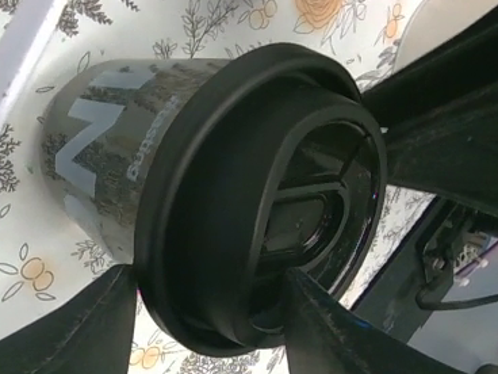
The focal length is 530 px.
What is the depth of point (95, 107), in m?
0.17
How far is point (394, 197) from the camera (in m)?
0.40
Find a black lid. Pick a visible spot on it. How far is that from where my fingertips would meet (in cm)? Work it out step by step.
Where the fingertips would meet: at (205, 278), depth ~ 14.9 cm
Black lid: at (237, 225), depth ~ 12.3 cm
Forward = object depth - fingertip depth = 12.3 - 14.9 = -2.6 cm
Right of the fingertips ~ 0.8 cm
Down from the fingertips ~ -1.5 cm
Distance = sqrt(forward**2 + right**2 + down**2) = sqrt((-2.6)**2 + 0.8**2 + (-1.5)**2) = 3.1 cm
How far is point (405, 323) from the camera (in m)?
0.50
